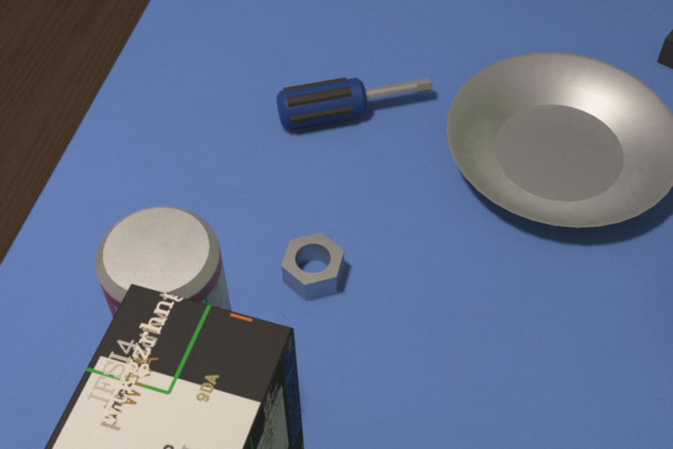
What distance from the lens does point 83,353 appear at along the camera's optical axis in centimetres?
53.4

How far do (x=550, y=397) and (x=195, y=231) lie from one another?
21.9 centimetres

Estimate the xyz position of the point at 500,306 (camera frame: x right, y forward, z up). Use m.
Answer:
(0.093, 0.550, -0.047)

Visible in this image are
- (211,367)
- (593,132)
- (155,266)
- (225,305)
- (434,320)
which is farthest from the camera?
(593,132)

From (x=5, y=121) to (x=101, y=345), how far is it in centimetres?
128.0

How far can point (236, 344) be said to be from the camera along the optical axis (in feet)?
1.13

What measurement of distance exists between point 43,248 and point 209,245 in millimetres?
204

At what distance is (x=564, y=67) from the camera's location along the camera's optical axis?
640 millimetres

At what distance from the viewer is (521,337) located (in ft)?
1.77

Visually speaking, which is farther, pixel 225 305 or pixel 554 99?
pixel 554 99

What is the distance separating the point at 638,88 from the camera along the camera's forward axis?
0.62 m

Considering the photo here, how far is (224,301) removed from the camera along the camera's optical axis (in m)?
0.43

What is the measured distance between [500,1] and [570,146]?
146 millimetres

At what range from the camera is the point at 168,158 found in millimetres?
618

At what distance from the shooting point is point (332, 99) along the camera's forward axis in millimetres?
616

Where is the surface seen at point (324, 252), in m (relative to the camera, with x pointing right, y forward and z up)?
(-0.007, 0.559, -0.016)

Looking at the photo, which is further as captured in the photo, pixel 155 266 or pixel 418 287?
pixel 418 287

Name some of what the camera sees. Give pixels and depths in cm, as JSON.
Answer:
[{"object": "nut", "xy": [309, 252], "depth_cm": 56.3}]
